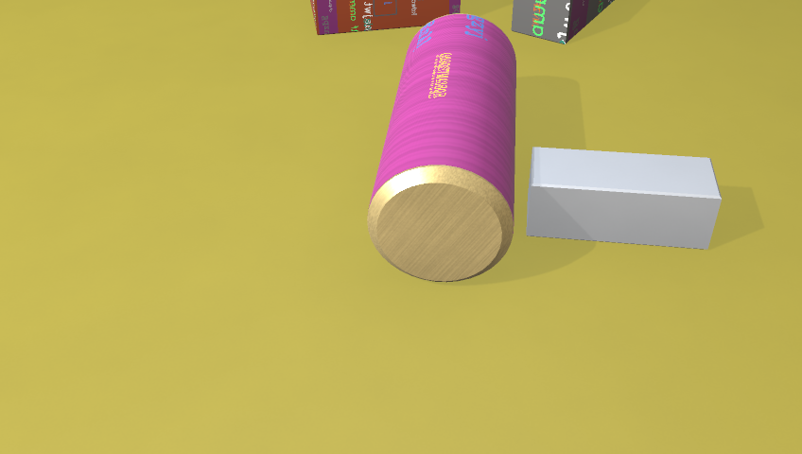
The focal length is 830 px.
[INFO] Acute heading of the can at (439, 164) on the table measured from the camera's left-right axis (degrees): 83 degrees
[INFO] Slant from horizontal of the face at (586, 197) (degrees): 90 degrees
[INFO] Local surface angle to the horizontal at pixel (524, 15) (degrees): 90 degrees
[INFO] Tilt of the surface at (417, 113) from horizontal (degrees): 27 degrees
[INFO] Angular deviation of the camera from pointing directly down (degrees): 52 degrees
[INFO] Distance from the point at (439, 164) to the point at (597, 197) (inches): 2.9 in
